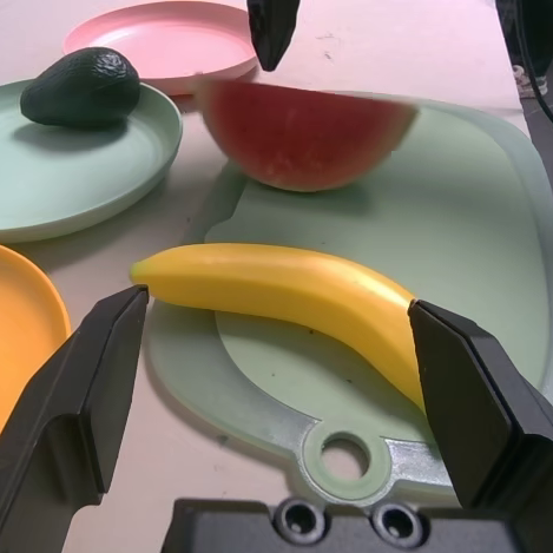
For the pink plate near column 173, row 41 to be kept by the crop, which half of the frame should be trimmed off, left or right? right
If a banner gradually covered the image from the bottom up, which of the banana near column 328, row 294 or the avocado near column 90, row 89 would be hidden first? the banana
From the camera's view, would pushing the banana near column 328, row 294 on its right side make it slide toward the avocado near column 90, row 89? yes
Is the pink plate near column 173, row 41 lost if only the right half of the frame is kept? yes
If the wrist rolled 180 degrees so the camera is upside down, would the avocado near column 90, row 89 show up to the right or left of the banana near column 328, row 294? right
